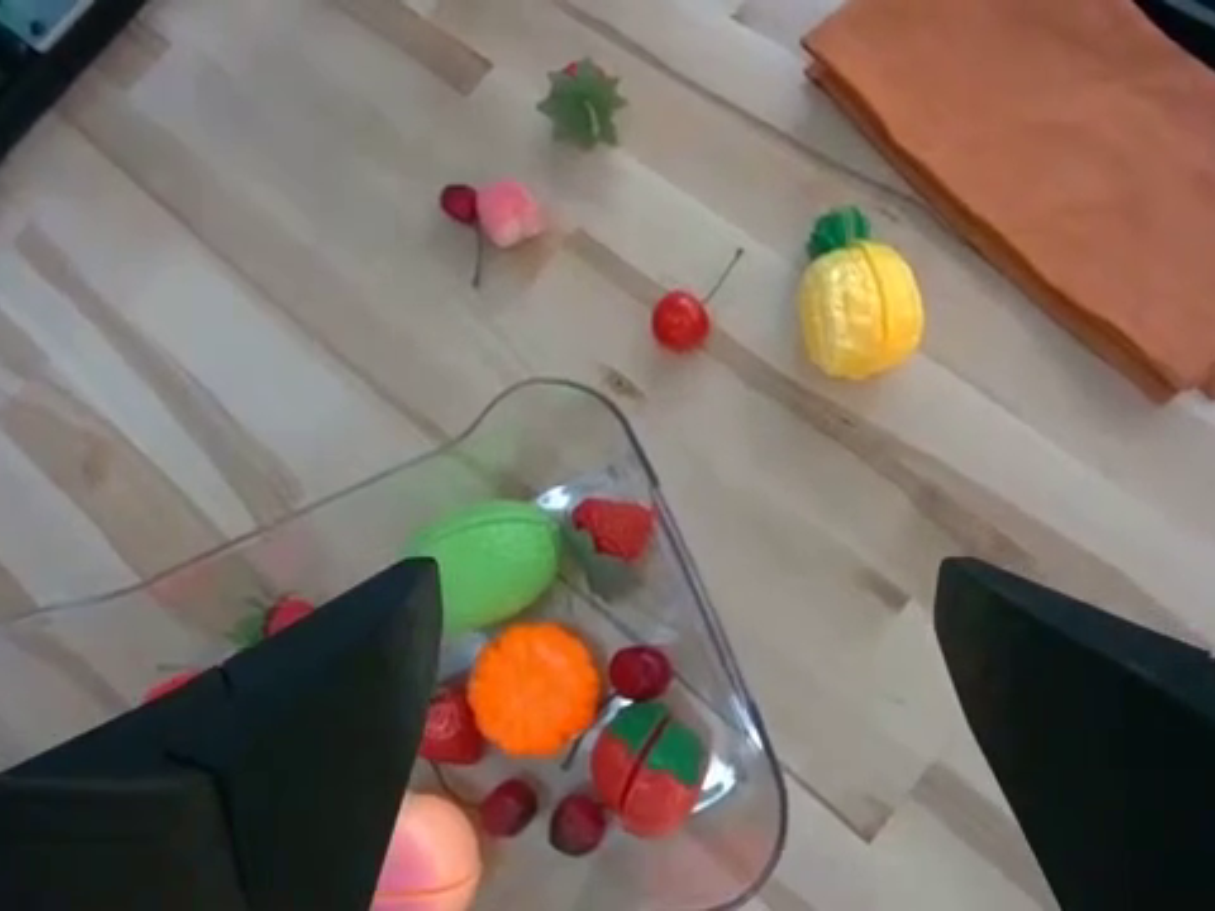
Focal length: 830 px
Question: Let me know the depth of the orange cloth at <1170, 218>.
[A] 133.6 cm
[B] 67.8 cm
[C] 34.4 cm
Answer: [C] 34.4 cm

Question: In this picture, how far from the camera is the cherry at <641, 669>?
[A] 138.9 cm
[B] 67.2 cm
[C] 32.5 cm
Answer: [C] 32.5 cm

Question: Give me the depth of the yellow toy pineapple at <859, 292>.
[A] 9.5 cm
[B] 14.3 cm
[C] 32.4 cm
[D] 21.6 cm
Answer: [C] 32.4 cm

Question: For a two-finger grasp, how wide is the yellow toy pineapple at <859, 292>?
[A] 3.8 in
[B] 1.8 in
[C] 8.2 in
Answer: [B] 1.8 in

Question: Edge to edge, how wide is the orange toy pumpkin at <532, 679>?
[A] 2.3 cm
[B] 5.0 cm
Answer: [B] 5.0 cm

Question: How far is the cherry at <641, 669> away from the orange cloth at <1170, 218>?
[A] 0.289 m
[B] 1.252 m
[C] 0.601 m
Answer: [A] 0.289 m

